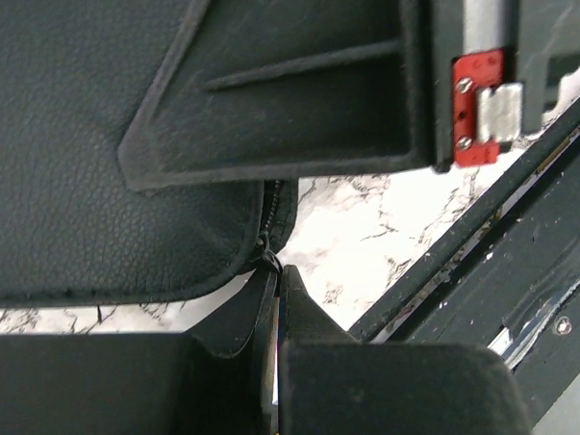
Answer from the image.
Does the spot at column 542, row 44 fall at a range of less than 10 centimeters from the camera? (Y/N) Y
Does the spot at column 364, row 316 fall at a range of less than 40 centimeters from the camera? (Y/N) Y
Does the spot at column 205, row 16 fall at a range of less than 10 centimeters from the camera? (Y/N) Y
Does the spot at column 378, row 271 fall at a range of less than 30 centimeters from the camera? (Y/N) Y
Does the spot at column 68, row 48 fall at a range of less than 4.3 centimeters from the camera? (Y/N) N
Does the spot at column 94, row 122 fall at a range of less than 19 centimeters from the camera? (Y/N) Y
